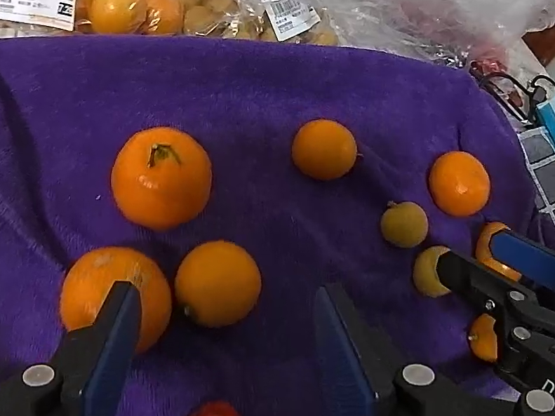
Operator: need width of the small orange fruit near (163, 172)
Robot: About 4.1 cm.
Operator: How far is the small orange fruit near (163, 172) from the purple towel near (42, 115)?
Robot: About 7.5 cm.
